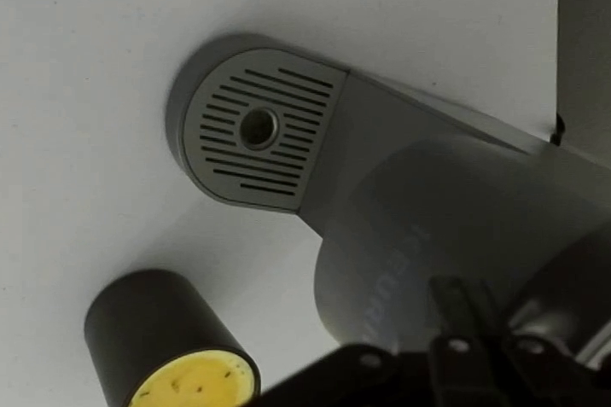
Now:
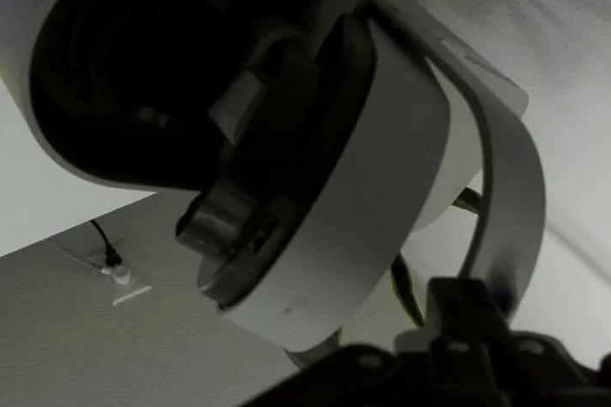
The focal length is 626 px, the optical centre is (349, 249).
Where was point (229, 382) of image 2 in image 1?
out of view
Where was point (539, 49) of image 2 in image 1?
out of view
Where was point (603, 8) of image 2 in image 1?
out of view
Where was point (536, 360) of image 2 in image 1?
on the gripper
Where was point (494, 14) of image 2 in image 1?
out of view
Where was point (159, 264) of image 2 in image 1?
out of view
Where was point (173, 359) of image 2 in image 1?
out of view
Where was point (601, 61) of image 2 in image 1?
out of view
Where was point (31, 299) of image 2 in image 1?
out of view
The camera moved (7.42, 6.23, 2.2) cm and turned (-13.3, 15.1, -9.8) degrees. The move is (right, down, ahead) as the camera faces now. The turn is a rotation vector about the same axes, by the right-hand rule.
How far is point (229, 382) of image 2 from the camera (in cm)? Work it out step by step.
Match in image 1: out of view, so can't triangulate
Estimated depth ≈ 105.1 cm
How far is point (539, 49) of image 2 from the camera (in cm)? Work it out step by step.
Match in image 1: out of view, so can't triangulate
Estimated depth ≈ 69.2 cm
